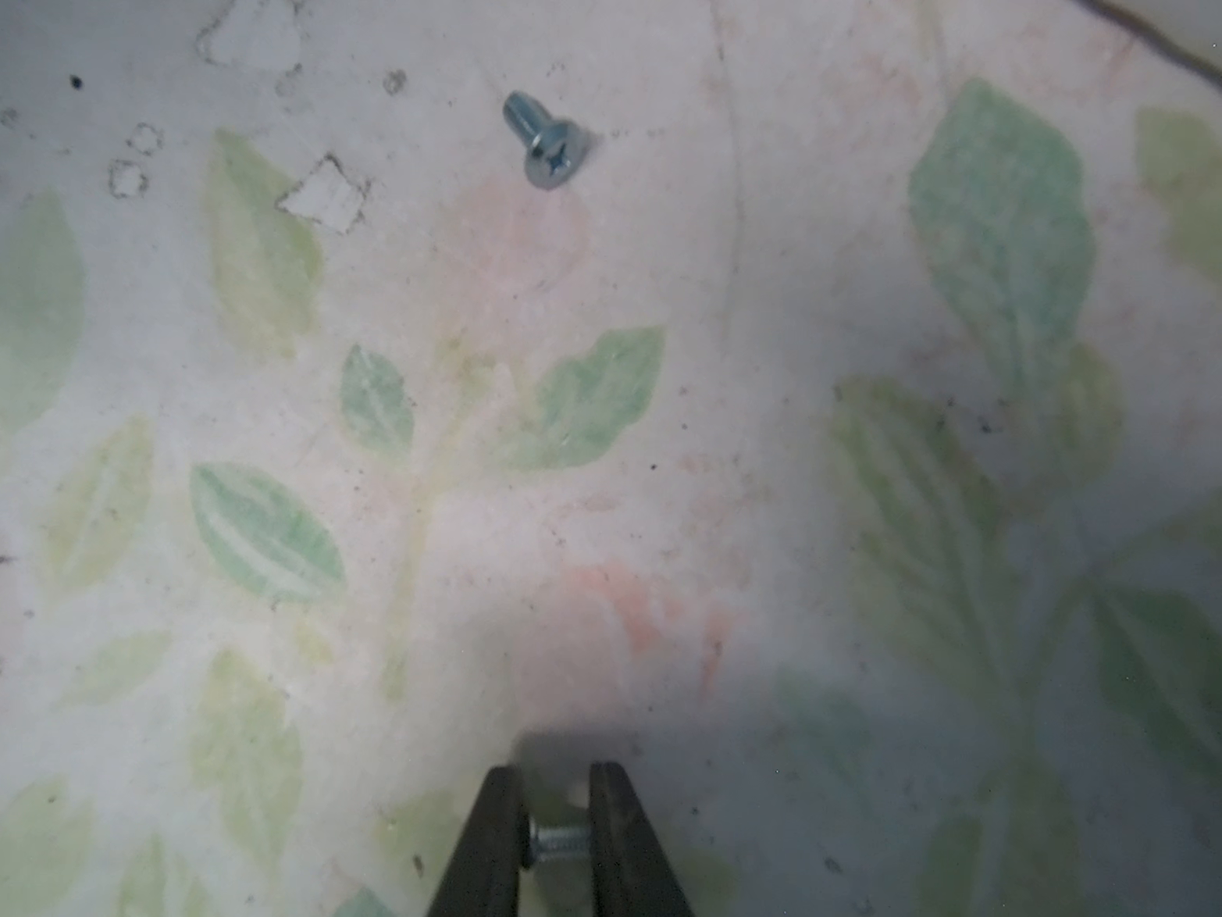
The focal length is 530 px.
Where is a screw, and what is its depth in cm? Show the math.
Location: (553, 138)
Edge pixels: (511, 128), (577, 167)
Size in the image = √((577 − 511)² + (167 − 128)²) = 77 px
Actual size ≈ 1.5 cm
Distance from the camera = focal length × actual size ÷ size in the image = 530 × 1.5 ÷ 77 = 10.3 cm
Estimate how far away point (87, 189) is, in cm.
10.9
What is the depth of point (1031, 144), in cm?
9.6
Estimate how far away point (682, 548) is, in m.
0.10
